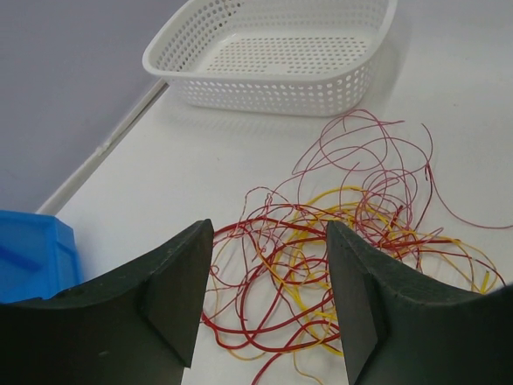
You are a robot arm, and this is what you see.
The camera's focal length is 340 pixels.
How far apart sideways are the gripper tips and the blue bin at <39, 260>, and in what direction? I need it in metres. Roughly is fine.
0.29 metres left.
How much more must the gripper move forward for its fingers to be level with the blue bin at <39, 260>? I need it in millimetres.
115 millimetres.
